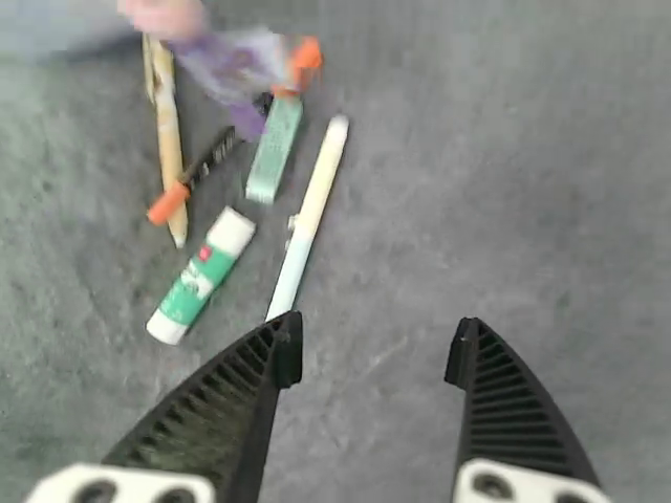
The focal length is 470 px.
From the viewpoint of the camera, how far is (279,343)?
0.380 ft

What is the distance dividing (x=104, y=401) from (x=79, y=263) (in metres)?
0.082

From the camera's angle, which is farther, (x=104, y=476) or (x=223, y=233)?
(x=223, y=233)

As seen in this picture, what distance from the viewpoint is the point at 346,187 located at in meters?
0.288

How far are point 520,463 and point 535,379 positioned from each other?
0.027 meters

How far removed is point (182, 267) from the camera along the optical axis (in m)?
0.282

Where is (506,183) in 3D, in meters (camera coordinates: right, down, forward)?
(0.099, -0.042, 0.289)

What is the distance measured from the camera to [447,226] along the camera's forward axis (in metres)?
0.286

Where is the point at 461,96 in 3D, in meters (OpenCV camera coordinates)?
(0.073, -0.097, 0.296)

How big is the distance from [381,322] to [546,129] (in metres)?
0.157

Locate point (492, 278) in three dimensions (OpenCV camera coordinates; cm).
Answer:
(8.8, 1.6, 28.3)

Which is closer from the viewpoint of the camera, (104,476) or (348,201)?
(104,476)

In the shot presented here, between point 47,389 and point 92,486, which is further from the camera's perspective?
point 47,389

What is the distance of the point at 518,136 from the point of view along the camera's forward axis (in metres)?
0.293

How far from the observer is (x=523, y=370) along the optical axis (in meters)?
0.106

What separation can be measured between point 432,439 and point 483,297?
88mm

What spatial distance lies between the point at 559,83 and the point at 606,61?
3.4 cm

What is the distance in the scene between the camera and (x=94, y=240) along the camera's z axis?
0.283 m

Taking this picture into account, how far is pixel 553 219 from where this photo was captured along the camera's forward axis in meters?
0.287

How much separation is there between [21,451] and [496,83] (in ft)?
1.187

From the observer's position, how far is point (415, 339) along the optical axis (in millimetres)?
279
